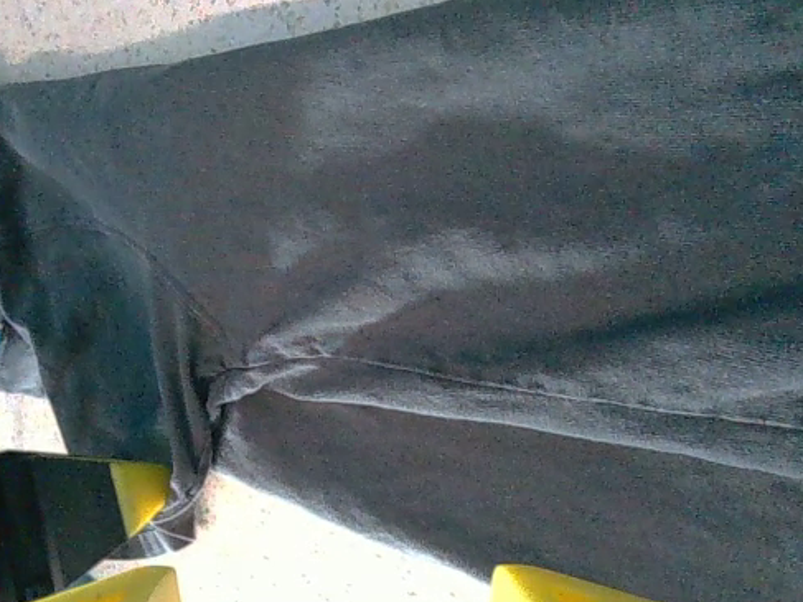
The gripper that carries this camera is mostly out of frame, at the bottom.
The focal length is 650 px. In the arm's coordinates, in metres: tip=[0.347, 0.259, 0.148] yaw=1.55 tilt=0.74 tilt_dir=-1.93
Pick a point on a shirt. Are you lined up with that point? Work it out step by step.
Shirt: pixel (487, 235)
Spot straight below the gripper: (629, 389)
Error right in the picture ≈ -0.049 m
Error up in the picture ≈ 0.044 m
Picture right, in the arm's axes = (cos(yaw), sin(yaw)) = (cos(1.55), sin(1.55)) = (0.021, 1.000)
Picture up, in the arm's axes = (-sin(yaw), cos(yaw)) = (-1.000, 0.021)
Move = error right × picture right + error up × picture up = -0.049 × (0.021, 1.000) + 0.044 × (-1.000, 0.021) = (-0.045, -0.048) m
New position = tip + move = (0.347, 0.259) + (-0.045, -0.048) = (0.302, 0.211) m
Length of the move = √((-0.045)² + (-0.048)²) = 0.066 m
Lined up (within 0.02 m)? 0.066 ≥ 0.02, so no
